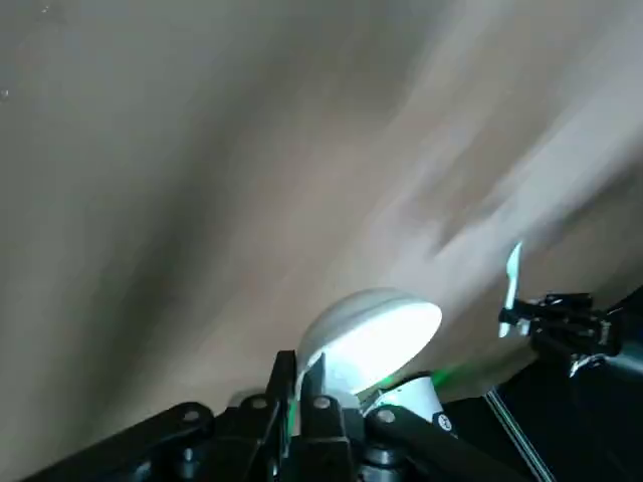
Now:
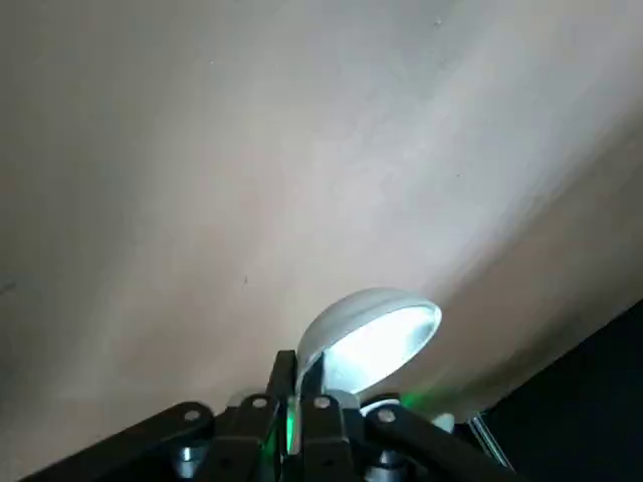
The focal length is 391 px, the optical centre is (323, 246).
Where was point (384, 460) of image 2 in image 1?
on the gripper
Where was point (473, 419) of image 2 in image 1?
[488, 392]
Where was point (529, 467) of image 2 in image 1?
[540, 434]
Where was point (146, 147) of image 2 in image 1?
[288, 196]
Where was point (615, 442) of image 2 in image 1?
[618, 410]
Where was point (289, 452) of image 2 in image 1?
moved
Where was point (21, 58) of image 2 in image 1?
[225, 146]
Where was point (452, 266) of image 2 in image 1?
[491, 266]
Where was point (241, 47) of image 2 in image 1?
[369, 123]
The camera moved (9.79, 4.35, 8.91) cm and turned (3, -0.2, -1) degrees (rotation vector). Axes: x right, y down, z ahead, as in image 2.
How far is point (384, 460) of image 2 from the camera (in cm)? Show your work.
Match in image 1: it moves with the camera, so can't triangulate
Depth by eye: about 10.0 cm
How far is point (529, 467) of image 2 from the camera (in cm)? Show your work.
Match in image 1: (540, 434)
Lens distortion: small
With the camera's turn undone = (540, 434) rotated by (-3, 0.2, 1) degrees = (544, 464)
Disparity in x = 544 - 529 = 15 px
Pixels from centre = 544 - 323 = 221 px
Depth = (focal length * move right - pixels from centre * move ahead) / disparity = (391 * 9.79 - 221 * 8.91) / 15 = (3827.89 - 1969.11) / 15 = 1858.78 / 15 = 123.9 cm
